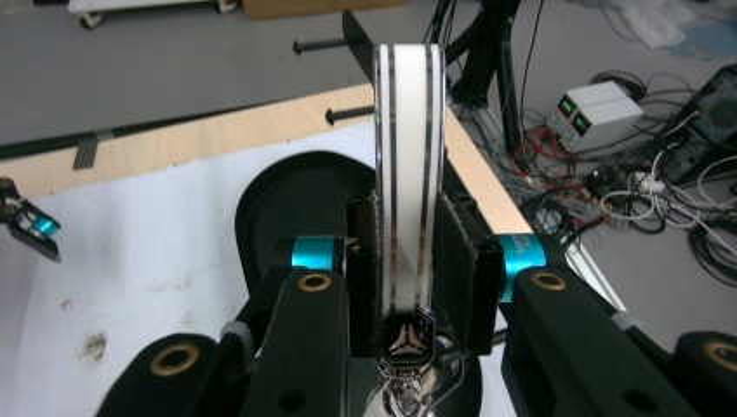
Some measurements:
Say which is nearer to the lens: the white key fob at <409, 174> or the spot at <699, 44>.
the white key fob at <409, 174>

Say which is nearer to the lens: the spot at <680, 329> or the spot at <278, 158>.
the spot at <278, 158>

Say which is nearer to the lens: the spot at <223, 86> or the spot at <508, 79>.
the spot at <508, 79>

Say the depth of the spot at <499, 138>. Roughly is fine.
about 131 cm

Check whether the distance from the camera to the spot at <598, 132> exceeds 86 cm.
yep

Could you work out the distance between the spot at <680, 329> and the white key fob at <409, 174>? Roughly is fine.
about 124 cm

